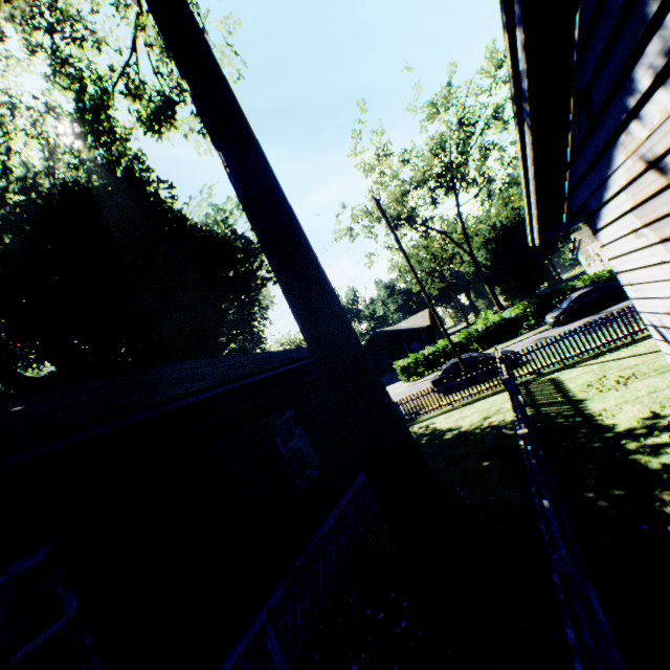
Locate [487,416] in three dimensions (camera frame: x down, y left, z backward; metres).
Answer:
(3.04, -5.72, -12.57)

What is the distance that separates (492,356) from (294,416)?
45.4 ft

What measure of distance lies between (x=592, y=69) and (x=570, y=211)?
9.55 feet

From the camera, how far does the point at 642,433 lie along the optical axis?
687cm

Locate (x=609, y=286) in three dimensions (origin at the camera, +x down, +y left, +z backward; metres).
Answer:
(-3.29, -18.60, -22.67)

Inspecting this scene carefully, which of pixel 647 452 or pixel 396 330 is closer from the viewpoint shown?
pixel 647 452

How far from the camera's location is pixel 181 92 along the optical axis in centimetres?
910

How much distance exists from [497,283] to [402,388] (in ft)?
167

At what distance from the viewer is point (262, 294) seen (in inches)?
1093

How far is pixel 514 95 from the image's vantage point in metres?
3.67

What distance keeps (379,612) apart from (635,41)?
7682 millimetres

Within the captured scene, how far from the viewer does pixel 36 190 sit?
12.1 meters

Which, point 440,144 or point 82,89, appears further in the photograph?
point 440,144

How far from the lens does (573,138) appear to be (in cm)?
434

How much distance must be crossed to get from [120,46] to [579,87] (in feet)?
38.1

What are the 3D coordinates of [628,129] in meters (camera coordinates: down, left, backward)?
(-1.99, -2.84, -3.23)

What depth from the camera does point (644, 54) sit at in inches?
103

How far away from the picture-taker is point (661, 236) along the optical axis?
3.62m

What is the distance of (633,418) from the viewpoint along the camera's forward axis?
7676mm

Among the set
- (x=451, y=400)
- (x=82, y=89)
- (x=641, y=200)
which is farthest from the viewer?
(x=451, y=400)

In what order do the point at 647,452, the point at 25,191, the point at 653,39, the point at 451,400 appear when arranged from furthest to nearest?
1. the point at 451,400
2. the point at 25,191
3. the point at 647,452
4. the point at 653,39

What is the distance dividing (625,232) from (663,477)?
4.19 meters

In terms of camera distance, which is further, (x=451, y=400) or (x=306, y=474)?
(x=451, y=400)
